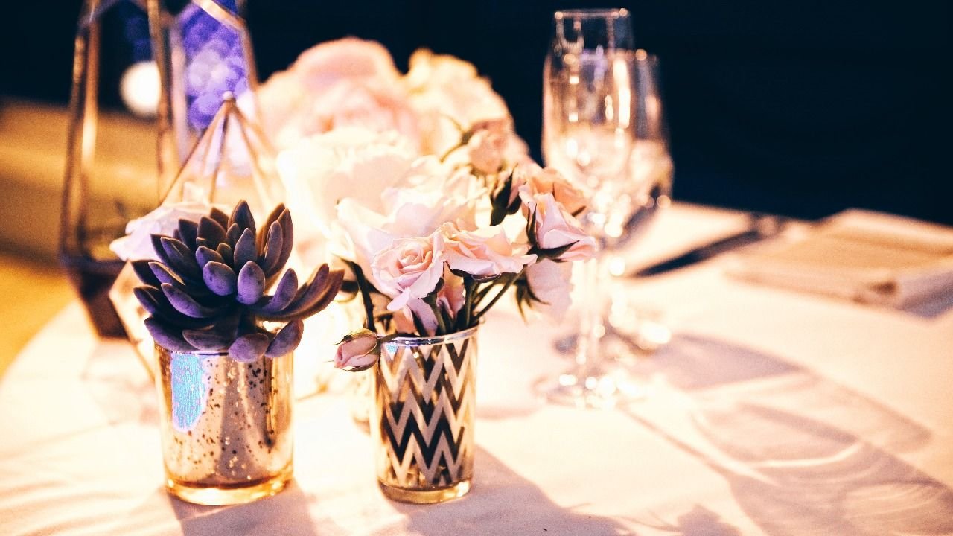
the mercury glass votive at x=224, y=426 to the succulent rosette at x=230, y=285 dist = 2.7 inches
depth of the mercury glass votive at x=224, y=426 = 24.1 inches
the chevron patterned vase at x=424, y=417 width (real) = 1.8 inches
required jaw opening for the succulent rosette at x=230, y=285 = 3.4 inches
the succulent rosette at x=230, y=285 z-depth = 23.1 inches
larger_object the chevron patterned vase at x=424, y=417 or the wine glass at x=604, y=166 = the wine glass
